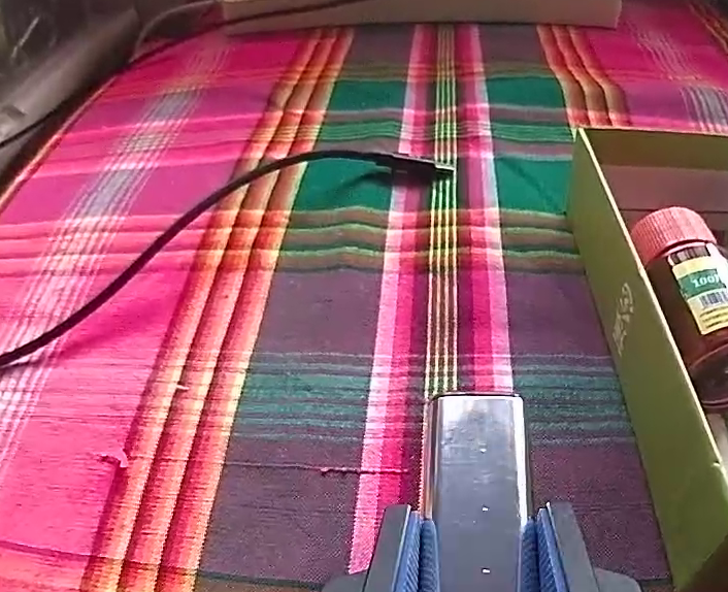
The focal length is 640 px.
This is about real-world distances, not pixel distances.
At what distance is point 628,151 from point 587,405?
0.095 m

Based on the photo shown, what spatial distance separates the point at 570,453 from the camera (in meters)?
0.152

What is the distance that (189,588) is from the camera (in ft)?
0.446

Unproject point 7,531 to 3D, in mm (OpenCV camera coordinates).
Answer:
(-102, 61, 149)

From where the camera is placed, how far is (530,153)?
252 mm

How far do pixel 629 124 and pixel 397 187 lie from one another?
119mm

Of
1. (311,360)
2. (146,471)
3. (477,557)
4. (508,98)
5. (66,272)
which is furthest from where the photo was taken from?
(508,98)

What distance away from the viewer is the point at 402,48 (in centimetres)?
34.5

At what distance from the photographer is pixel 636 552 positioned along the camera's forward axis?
0.424 feet

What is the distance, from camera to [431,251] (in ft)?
0.694

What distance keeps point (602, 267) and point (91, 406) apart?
158mm

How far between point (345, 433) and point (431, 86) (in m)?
0.204

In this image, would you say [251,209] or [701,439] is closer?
[701,439]

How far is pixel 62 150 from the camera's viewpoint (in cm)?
29.7

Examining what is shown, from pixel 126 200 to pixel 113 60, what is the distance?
0.834 ft

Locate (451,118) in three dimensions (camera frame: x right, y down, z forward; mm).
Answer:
(37, -80, 277)

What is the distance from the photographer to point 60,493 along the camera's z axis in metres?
0.157

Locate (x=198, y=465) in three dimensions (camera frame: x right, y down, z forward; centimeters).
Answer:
(-4.5, 4.3, 16.0)

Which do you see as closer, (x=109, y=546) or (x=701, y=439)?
(x=701, y=439)

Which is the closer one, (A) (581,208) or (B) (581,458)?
(B) (581,458)

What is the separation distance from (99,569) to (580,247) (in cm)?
17.5

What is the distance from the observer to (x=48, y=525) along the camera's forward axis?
0.493 ft

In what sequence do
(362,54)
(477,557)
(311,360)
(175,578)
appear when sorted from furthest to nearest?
(362,54) > (311,360) > (175,578) > (477,557)
